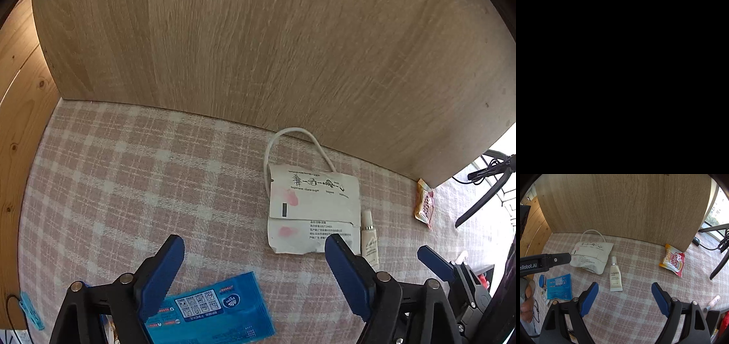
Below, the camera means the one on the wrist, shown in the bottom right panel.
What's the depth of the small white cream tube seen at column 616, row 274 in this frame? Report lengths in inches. 6.0
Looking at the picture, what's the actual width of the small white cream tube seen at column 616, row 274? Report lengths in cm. 2.2
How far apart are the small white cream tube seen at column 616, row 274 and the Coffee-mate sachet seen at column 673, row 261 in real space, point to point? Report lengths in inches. 4.8
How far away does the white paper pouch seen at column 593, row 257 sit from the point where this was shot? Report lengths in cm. 16.9
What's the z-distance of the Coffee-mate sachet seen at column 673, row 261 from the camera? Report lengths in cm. 14.6
